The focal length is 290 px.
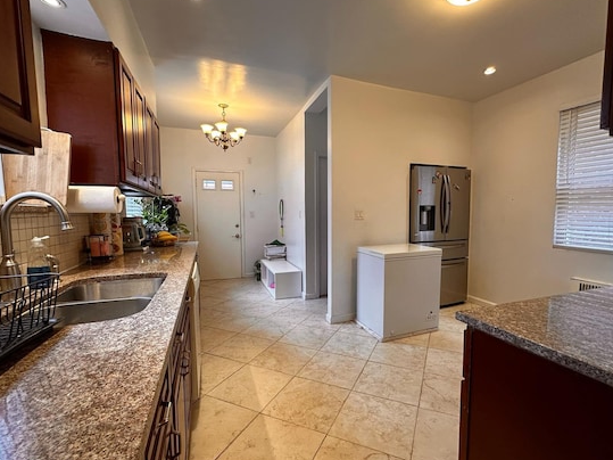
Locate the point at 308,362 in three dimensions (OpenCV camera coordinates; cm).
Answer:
(3, 113, 241)

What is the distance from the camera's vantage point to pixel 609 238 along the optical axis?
242 centimetres

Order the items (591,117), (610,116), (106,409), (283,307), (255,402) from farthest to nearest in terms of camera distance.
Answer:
(283,307) > (591,117) > (255,402) > (610,116) > (106,409)

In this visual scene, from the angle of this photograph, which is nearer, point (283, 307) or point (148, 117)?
point (148, 117)

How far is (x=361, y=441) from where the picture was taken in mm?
1553

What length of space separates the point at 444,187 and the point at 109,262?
3.52m

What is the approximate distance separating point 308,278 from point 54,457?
3735 millimetres

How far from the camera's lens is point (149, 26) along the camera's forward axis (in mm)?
2370

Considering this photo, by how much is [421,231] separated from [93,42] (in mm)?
3329

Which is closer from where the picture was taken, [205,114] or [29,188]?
[29,188]

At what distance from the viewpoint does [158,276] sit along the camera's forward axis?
1.76 meters

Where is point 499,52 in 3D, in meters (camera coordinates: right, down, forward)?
(1.78, -1.61, 2.57)

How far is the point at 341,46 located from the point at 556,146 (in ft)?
7.77

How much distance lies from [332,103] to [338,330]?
244cm

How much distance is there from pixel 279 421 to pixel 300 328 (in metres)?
1.41

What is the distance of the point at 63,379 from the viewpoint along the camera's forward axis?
670 mm

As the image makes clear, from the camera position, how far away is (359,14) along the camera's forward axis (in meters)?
2.15

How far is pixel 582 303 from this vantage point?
0.99m

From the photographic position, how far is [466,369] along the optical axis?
93 centimetres

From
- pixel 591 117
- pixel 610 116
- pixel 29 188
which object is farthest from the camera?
pixel 591 117

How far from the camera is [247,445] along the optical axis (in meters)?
1.56

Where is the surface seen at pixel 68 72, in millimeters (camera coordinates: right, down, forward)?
(-1319, -876, 1720)

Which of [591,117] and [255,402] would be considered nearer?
[255,402]
